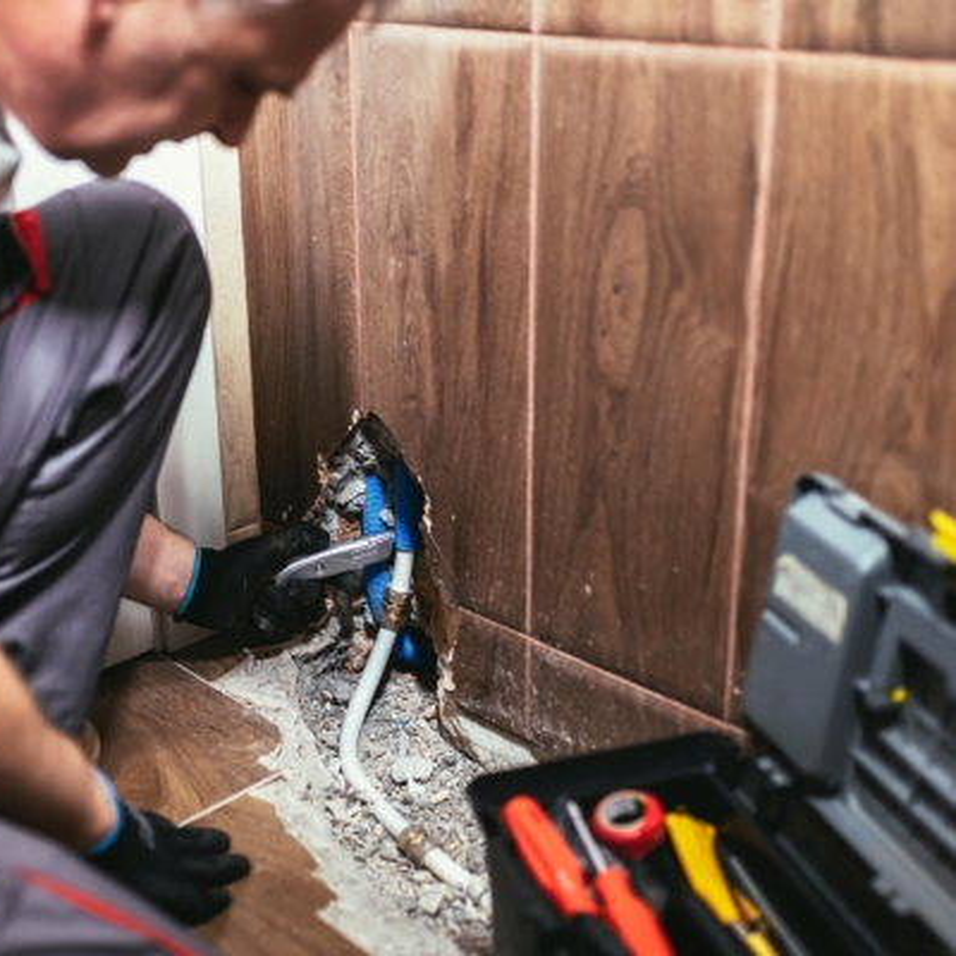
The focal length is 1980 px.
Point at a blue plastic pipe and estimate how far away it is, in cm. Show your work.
Location: (402, 543)
Endpoints: (395, 464), (405, 665)
Apparent size = sqrt((405 - 395)^2 + (665 - 464)^2) = 201 px
Real size: about 21.1 cm
Depth = focal length * real size / apparent size = 1980 * 21.1 / 201 = 207.9 cm
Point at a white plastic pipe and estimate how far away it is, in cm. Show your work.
Location: (354, 739)
Endpoints: (397, 553), (445, 883)
Apparent size = sqrt((445 - 397)^2 + (883 - 553)^2) = 333 px
Real size: about 32.7 cm
Depth = focal length * real size / apparent size = 1980 * 32.7 / 333 = 194.4 cm
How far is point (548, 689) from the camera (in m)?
1.954
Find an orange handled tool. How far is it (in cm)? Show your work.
Location: (548, 856)
Endpoints: (512, 799), (584, 914)
Apparent size = sqrt((584 - 512)^2 + (914 - 799)^2) = 136 px
Real size: about 11.1 cm
Depth = focal length * real size / apparent size = 1980 * 11.1 / 136 = 161.6 cm
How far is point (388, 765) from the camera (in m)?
2.054
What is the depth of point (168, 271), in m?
1.817
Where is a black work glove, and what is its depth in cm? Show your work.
Location: (173, 866)
Endpoints: (113, 842), (230, 897)
Apparent size = sqrt((230 - 113)^2 + (897 - 842)^2) = 129 px
Real size: about 11.7 cm
Depth = focal length * real size / apparent size = 1980 * 11.7 / 129 = 179.6 cm
